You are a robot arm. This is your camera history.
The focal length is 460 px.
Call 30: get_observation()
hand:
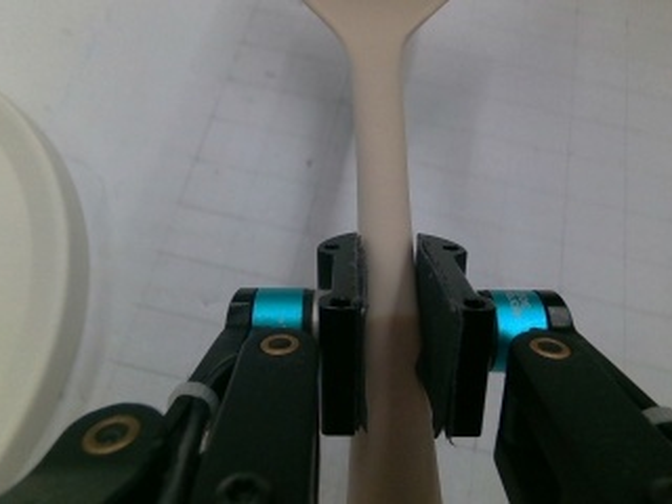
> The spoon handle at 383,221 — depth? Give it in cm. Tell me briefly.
Around 9.6 cm.
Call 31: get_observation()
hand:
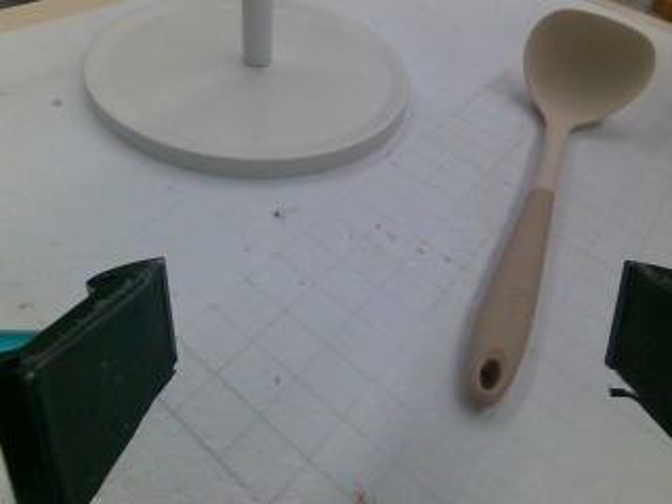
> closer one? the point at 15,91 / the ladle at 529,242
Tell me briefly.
Going with the ladle at 529,242.
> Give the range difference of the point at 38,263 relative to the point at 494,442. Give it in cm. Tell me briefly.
2.6 cm.
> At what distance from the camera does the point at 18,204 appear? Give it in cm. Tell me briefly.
I'd say 21.8 cm.
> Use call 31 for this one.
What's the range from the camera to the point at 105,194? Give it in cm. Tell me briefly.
Depth: 22.9 cm.
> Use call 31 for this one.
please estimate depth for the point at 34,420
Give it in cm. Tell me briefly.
About 5.6 cm from the camera.
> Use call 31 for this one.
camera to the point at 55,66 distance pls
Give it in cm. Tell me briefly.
The depth is 29.8 cm.
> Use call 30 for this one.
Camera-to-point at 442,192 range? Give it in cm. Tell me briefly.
The point at 442,192 sits about 17.6 cm away.
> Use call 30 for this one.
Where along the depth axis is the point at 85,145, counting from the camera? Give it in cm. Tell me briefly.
It's roughly 17.8 cm from the lens.
